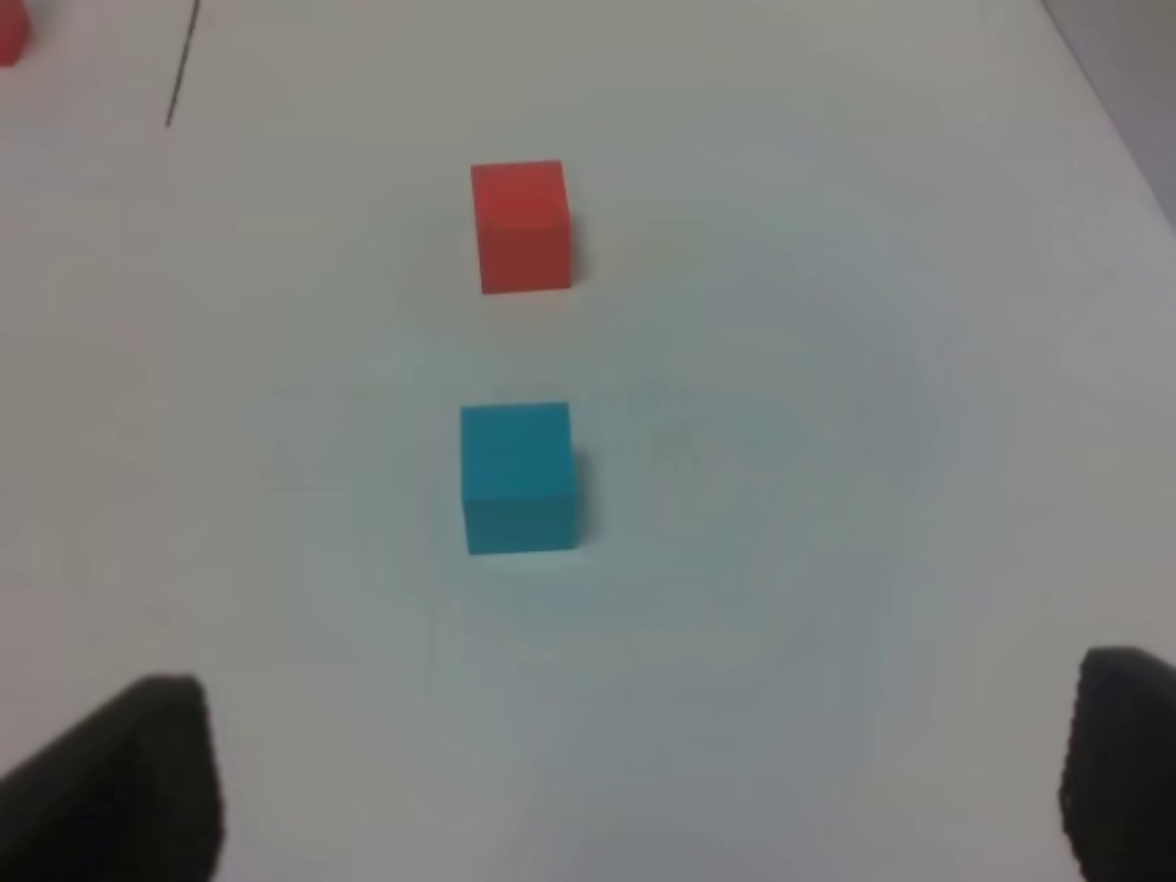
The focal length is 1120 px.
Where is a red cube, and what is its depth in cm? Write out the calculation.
Location: (524, 225)
Edge pixels: (518, 162), (529, 291)
Apparent span = √((529 - 518)² + (291 - 162)²) = 129 px
Actual span ≈ 5.7 cm
Depth = focal length · actual span / apparent span = 1120 · 5.7 / 129 = 49.5 cm
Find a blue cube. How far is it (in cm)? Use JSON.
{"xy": [517, 474], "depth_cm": 39.8}
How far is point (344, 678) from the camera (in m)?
0.40
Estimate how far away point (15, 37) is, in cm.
61.1
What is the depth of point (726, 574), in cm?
43.0
